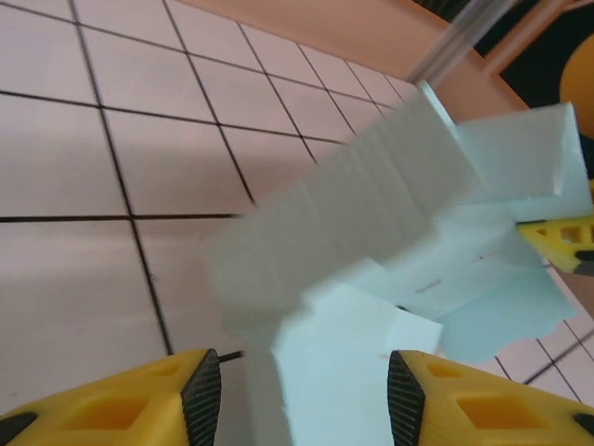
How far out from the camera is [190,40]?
1.408ft

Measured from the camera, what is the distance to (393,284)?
291 mm

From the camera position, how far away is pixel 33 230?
222 millimetres

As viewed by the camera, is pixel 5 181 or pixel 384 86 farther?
pixel 384 86

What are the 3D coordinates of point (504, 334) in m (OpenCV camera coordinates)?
(0.159, 0.085, 0.318)

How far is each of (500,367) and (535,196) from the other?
313 millimetres

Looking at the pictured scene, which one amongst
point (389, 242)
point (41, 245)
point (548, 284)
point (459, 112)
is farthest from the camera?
point (459, 112)

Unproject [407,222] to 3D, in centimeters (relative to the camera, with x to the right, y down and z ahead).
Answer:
(3.8, 0.0, 14.3)

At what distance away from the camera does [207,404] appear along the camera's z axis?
0.09 metres

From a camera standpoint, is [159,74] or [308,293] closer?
[308,293]

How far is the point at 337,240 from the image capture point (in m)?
0.15

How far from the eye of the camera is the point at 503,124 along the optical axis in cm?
14.8

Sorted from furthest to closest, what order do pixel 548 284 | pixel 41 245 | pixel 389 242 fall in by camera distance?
pixel 548 284 → pixel 41 245 → pixel 389 242

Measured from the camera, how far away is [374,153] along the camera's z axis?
0.15 m

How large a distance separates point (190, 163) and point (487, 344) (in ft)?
0.89

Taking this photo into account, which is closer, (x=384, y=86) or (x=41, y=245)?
(x=41, y=245)

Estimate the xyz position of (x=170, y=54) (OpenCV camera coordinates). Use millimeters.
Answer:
(-120, -161, 395)

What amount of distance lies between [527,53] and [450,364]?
2.539 ft

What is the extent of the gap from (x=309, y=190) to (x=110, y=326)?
0.430 ft

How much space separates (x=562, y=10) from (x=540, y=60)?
0.259ft

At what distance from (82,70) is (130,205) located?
0.13m

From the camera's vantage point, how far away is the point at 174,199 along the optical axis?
0.29 metres

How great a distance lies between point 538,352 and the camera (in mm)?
440
